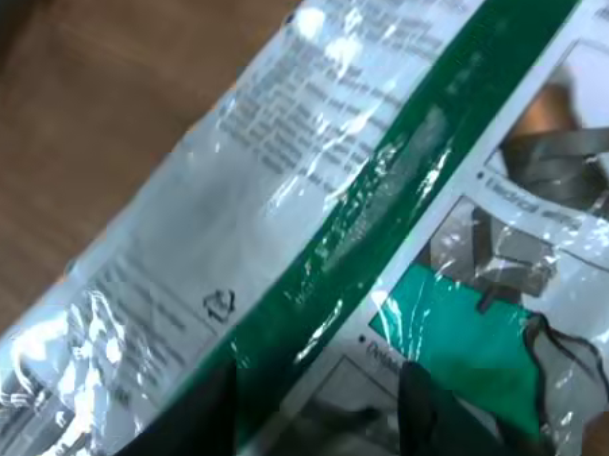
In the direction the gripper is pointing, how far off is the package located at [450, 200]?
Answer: 1.0 inches
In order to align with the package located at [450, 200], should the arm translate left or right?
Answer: right
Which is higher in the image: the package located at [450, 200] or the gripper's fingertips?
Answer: the package located at [450, 200]
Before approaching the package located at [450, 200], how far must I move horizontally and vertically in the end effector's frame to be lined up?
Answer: 1.2 inches to the right; 1.3 inches up
